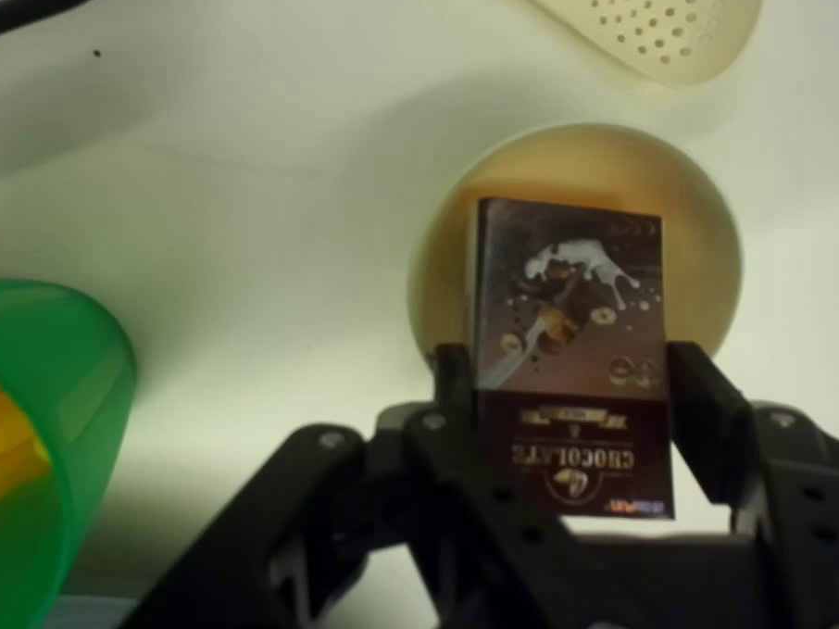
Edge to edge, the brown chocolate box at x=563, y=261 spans 0.043 metres.
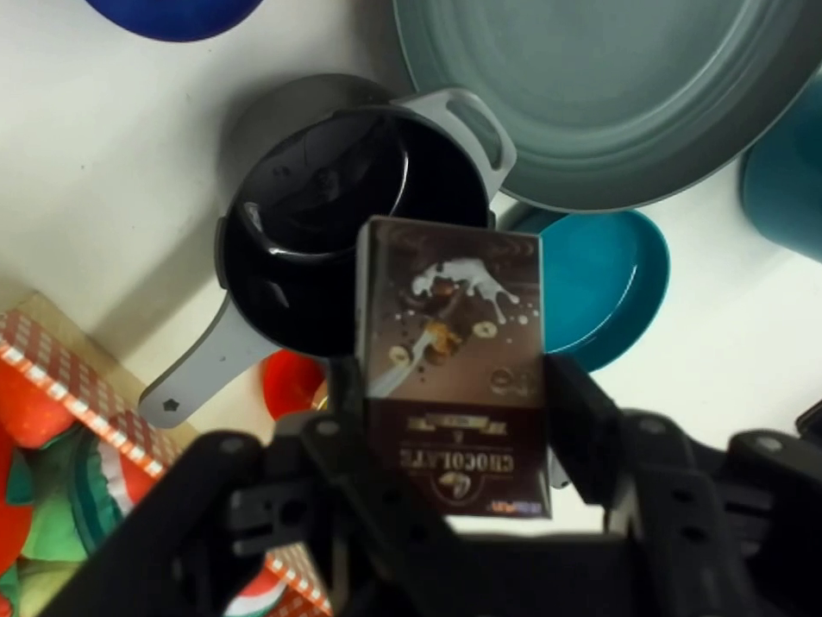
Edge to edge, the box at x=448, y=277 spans 0.045 metres.
